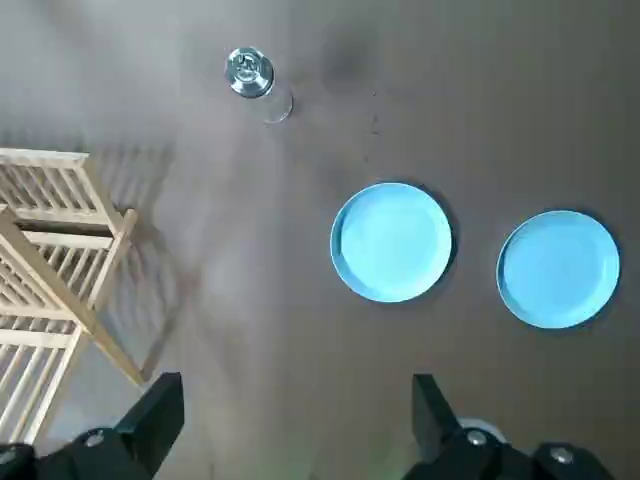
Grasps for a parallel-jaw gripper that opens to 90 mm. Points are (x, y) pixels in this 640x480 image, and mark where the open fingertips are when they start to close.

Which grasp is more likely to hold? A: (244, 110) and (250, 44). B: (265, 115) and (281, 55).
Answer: A

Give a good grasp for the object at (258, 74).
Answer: [[228, 97], [277, 57]]

